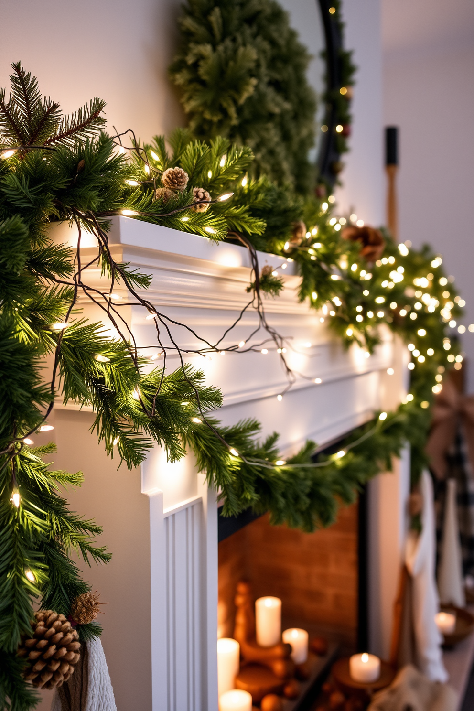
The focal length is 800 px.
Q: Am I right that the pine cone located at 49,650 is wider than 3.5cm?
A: Yes
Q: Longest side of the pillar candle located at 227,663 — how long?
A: Roughly 10.0cm
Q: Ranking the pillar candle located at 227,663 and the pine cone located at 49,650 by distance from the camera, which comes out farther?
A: The pillar candle
